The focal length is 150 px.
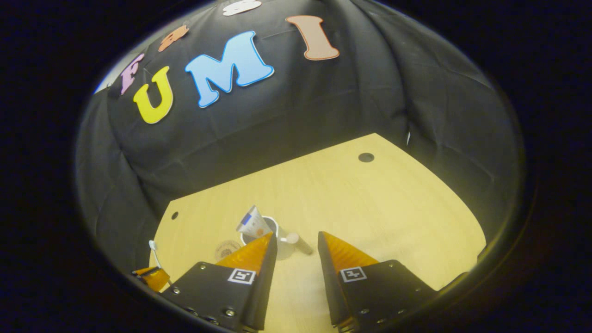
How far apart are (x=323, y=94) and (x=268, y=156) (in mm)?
393

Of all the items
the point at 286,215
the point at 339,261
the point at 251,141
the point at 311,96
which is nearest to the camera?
the point at 339,261

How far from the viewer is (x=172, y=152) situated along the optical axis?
0.543 metres

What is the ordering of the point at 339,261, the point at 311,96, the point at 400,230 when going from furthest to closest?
the point at 311,96 → the point at 400,230 → the point at 339,261

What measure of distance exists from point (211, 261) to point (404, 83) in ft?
3.437

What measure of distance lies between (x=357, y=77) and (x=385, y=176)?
1.696 feet

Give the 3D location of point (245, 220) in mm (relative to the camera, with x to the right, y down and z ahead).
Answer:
(-69, 77, 183)

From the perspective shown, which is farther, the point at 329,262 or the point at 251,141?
the point at 251,141

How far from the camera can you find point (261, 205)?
0.429 m

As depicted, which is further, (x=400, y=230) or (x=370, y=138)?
(x=370, y=138)

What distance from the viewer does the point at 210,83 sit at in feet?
1.373

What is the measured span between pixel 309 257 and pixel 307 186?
0.241 m

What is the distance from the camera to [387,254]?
0.206 metres

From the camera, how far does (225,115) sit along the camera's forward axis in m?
0.514

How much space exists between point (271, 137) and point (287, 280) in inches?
22.29

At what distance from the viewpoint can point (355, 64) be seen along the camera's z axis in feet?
1.514

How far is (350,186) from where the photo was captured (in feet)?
1.290

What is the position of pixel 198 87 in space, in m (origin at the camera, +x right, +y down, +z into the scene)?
(-0.399, -0.383, 0.415)

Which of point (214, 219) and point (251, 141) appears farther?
point (251, 141)

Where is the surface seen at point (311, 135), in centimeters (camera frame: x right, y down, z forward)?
(6.6, -17.4, 64.1)

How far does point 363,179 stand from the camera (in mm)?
398

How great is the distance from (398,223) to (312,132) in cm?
52.0

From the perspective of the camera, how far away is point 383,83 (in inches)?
19.16
